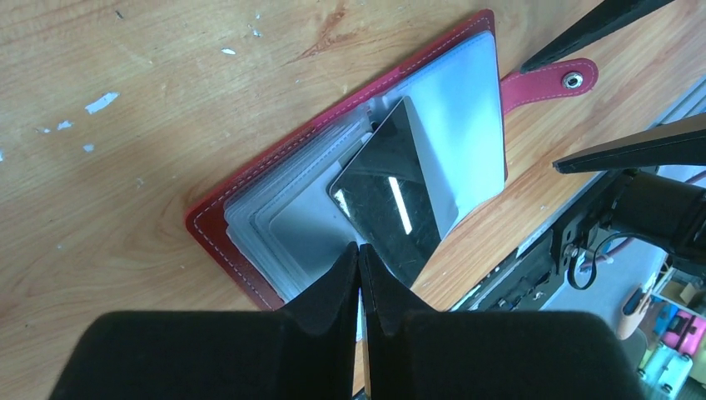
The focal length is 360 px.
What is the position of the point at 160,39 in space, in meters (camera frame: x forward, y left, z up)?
(0.100, 0.056, 0.046)

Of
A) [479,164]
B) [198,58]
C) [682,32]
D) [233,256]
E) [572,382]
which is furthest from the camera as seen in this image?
[682,32]

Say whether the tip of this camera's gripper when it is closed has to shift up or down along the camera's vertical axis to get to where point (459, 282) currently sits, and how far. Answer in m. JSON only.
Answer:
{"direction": "down", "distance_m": 0.037}

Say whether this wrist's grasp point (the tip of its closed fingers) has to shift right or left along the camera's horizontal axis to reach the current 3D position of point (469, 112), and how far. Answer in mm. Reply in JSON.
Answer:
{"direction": "right", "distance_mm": 54}

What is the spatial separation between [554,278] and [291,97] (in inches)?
13.13

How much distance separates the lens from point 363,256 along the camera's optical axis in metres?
0.125

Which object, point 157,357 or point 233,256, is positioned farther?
point 233,256

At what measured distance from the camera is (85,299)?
0.375 ft

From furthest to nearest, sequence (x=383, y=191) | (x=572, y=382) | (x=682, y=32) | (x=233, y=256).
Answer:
1. (x=682, y=32)
2. (x=383, y=191)
3. (x=233, y=256)
4. (x=572, y=382)

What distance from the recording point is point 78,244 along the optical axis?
10.7 cm

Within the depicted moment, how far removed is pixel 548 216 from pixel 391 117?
218 millimetres

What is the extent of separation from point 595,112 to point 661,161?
18.7cm

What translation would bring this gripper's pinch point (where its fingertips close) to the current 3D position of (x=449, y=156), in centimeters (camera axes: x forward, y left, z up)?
(2.7, -4.5, 4.2)

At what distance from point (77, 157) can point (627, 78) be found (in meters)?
0.363

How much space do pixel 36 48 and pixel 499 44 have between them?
18.4 cm

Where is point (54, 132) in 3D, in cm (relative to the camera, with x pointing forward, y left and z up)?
(9.4, 8.1, 1.9)

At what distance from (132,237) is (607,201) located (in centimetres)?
38.1

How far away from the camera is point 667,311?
3210mm

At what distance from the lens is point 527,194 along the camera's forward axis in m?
0.262

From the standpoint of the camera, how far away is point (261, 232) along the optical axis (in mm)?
125

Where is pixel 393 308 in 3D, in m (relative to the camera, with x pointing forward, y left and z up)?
(0.082, -0.008, -0.024)

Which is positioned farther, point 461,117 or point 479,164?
point 479,164

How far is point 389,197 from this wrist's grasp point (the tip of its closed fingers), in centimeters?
2.6

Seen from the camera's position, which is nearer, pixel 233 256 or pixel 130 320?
pixel 130 320

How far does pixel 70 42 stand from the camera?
8.9 cm

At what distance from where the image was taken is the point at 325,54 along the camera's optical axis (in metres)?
0.130

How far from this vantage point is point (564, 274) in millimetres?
368
